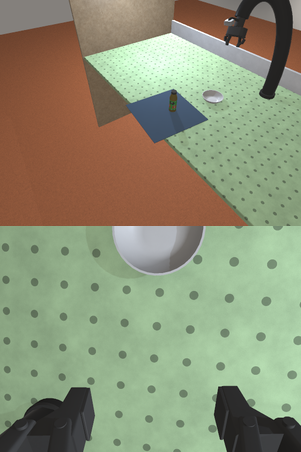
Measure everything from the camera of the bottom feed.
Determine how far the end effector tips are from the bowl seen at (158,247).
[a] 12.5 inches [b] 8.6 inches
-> [a]
